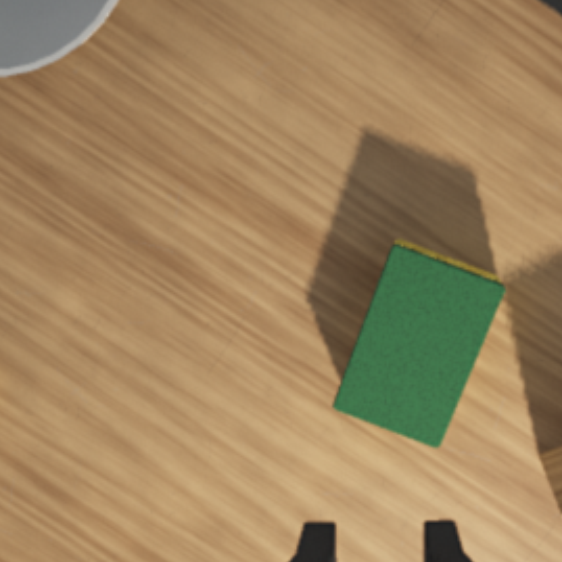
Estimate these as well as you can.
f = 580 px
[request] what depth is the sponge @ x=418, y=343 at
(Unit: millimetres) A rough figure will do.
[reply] approx. 286 mm
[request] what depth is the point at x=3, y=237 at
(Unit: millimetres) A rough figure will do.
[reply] approx. 374 mm
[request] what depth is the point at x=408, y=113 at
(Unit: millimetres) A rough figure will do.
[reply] approx. 301 mm
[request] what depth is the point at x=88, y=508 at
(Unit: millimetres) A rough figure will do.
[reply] approx. 390 mm
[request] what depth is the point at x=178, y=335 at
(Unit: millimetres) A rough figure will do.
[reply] approx. 355 mm
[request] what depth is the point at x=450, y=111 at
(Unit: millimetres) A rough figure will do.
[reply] approx. 295 mm
